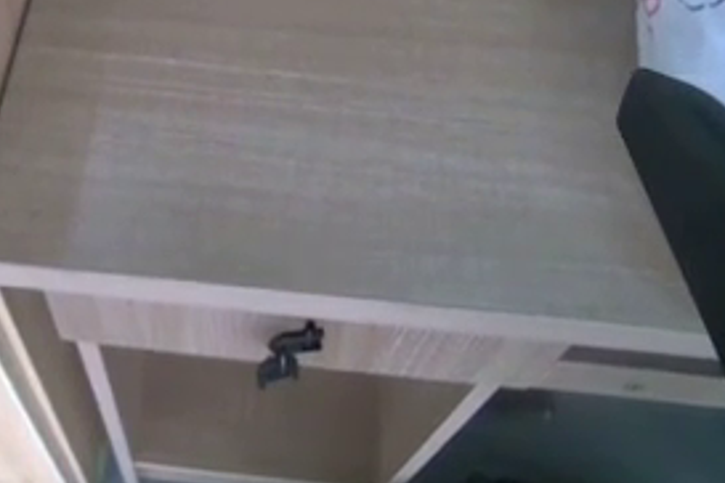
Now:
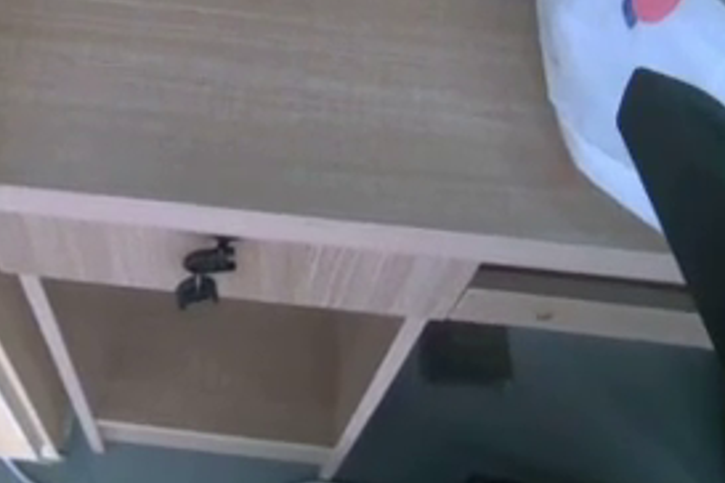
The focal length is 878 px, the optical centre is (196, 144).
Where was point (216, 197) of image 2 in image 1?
[305, 283]
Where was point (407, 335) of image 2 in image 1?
[475, 399]
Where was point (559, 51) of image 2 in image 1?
hidden
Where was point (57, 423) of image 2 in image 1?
[92, 464]
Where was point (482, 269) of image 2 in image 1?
[572, 350]
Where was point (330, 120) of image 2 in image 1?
[424, 196]
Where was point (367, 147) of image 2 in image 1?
[465, 225]
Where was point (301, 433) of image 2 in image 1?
[344, 476]
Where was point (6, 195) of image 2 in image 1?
[83, 279]
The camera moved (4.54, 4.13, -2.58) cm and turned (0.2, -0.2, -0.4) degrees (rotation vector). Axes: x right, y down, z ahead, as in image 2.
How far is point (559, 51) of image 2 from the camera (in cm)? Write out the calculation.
Same point in image 1: hidden, so can't triangulate
Estimated depth: about 43.2 cm
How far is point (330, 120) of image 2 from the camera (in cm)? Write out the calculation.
Same point in image 1: (424, 196)
Lens distortion: small
With the camera's turn undone = (424, 196) rotated by (-0.2, 0.2, 0.4) degrees = (427, 201)
Disparity in x = 427 - 330 = 97 px
Pixels from centre = 427 - 196 = 231 px
Depth = (focal length * move right - pixels from centre * move ahead) / disparity = (878 * 4.54 - 231 * (-2.58)) / 97 = (3986.12 - (-595.98)) / 97 = 4582.1 / 97 = 47.2 cm
